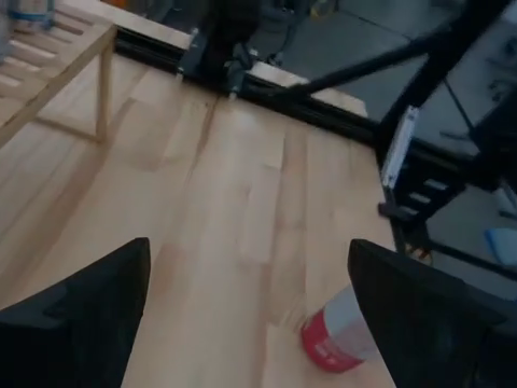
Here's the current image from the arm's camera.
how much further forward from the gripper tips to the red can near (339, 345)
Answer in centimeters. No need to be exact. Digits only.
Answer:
17
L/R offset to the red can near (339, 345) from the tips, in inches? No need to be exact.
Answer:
right 4
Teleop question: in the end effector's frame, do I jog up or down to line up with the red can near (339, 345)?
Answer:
down
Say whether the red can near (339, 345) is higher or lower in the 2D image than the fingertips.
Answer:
lower
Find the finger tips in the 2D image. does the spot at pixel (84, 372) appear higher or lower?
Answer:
lower
